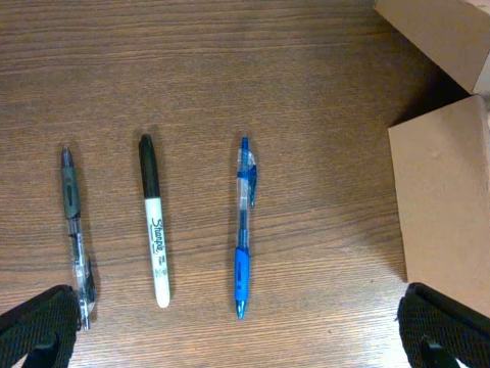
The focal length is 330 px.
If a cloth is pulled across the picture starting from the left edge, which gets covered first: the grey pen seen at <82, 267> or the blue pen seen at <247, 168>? the grey pen
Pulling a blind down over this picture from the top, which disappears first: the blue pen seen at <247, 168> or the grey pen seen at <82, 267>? the blue pen
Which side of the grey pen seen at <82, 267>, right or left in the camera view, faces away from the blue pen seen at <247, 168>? left
